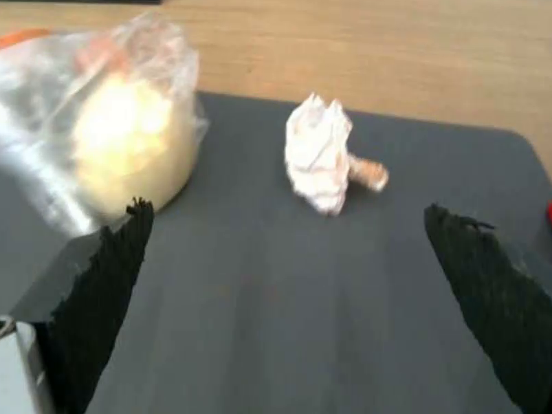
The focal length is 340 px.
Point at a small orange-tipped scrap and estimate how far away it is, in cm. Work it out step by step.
Location: (368, 173)
Opposite edges: (349, 168), (388, 181)
Apparent span = √((388 − 349)² + (181 − 168)²) = 41 px
Real span ≈ 2.7 cm
Depth = focal length × real span ÷ apparent span = 340 × 2.7 ÷ 41 = 22.4 cm
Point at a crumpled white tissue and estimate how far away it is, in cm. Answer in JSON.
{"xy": [318, 152], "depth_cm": 20.6}
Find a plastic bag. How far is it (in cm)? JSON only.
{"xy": [106, 131], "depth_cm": 17.9}
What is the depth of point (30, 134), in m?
0.17
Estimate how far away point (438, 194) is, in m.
0.24
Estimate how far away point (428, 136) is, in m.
0.28
